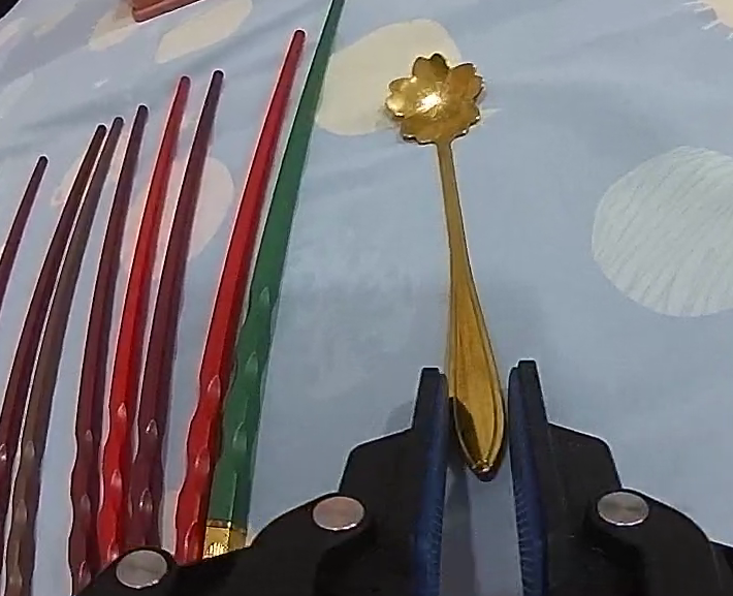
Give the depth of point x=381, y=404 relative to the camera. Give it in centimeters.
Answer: Around 14.0 cm.
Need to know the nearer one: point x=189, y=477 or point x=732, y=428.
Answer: Point x=732, y=428 is nearer.
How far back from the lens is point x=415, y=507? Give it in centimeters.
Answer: It's about 8.7 cm away.
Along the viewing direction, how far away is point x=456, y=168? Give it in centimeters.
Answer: The camera is 16.8 cm from point x=456, y=168.
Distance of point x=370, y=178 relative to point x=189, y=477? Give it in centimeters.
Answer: Somewhere around 9.4 cm.
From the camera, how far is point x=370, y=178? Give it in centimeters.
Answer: Close to 17.8 cm.
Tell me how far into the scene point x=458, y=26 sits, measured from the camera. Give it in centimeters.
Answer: Approximately 20.3 cm.
